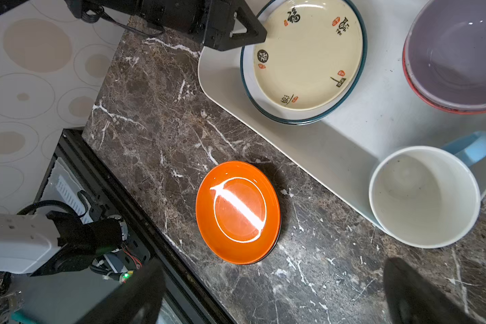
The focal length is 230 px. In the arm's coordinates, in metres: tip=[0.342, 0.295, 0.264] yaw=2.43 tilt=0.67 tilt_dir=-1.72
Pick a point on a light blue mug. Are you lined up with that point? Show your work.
Light blue mug: pixel (425, 195)
Spot straight below the gripper: (341, 193)
Gap right in the image ≈ 0.099 m
Gap up in the image ≈ 0.005 m
Image right, in the arm's axes = (cos(yaw), sin(yaw)) = (cos(2.43), sin(2.43)) = (-0.757, 0.653)
Image up, in the arm's axes = (-sin(yaw), cos(yaw)) = (-0.653, -0.757)
Move = gap right × image right + gap up × image up = 0.099 × (-0.757, 0.653) + 0.005 × (-0.653, -0.757) = (-0.078, 0.061) m
Goal = tip + move = (0.342, 0.295) + (-0.078, 0.061) = (0.264, 0.356) m
Length of the move = √((-0.078)² + 0.061²) = 0.099 m
Lined up (within 0.02 m)? 0.099 ≥ 0.02, so no
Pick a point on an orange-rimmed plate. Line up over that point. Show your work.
Orange-rimmed plate: pixel (237, 203)
Spot straight below the gripper: (341, 193)
Gap right in the image ≈ -0.168 m
Gap up in the image ≈ -0.022 m
Image right, in the arm's axes = (cos(yaw), sin(yaw)) = (cos(2.43), sin(2.43)) = (-0.757, 0.653)
Image up, in the arm's axes = (-sin(yaw), cos(yaw)) = (-0.653, -0.757)
Move = gap right × image right + gap up × image up = -0.168 × (-0.757, 0.653) + (-0.022) × (-0.653, -0.757) = (0.142, -0.093) m
Goal = tip + move = (0.342, 0.295) + (0.142, -0.093) = (0.484, 0.202) m
Length of the move = √(0.142² + (-0.093)²) = 0.170 m
Lined up before moving (within 0.02 m)? 0.170 ≥ 0.02, so no
